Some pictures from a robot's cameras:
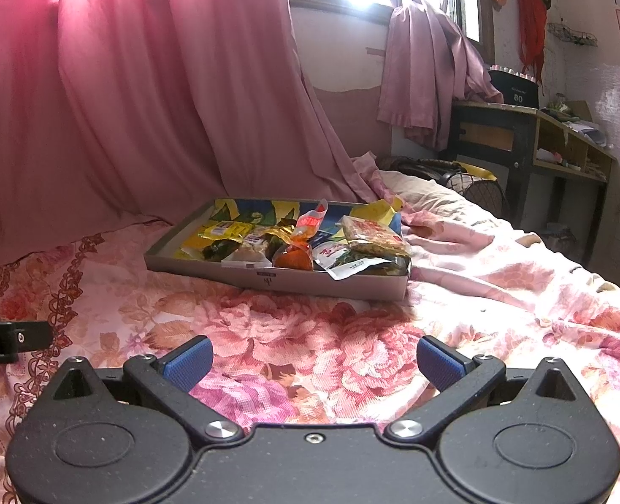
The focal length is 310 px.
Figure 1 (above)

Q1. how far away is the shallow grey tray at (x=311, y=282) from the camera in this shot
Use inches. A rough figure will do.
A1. approximately 15 inches

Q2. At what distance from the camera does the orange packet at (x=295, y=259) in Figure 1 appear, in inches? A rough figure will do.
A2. approximately 15 inches

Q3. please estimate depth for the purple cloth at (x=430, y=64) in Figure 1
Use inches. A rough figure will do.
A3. approximately 31 inches

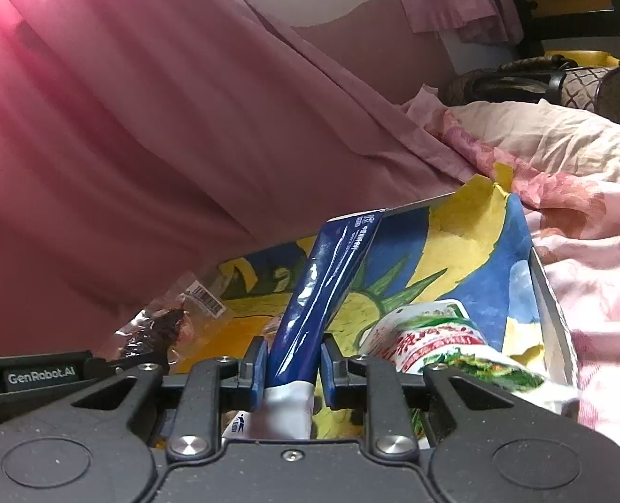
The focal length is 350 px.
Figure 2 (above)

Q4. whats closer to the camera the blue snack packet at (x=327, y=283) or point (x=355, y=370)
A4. point (x=355, y=370)

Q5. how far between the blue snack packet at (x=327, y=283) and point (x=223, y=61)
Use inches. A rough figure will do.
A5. approximately 19 inches

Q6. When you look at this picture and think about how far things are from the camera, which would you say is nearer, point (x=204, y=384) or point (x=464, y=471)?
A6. point (x=464, y=471)

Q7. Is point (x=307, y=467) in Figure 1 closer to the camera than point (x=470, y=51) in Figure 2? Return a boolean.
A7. true

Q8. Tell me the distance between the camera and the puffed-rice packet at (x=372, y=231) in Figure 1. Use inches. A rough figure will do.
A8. approximately 16 inches

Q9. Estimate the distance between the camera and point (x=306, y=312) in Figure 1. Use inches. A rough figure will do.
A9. approximately 14 inches

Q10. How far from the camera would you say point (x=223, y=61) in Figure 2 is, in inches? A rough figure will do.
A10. approximately 19 inches

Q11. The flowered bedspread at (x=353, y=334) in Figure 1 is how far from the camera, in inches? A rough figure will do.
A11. approximately 13 inches

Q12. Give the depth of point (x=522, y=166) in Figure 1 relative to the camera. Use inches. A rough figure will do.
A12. approximately 28 inches

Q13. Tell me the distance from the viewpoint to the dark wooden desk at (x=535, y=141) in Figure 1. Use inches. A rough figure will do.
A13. approximately 27 inches

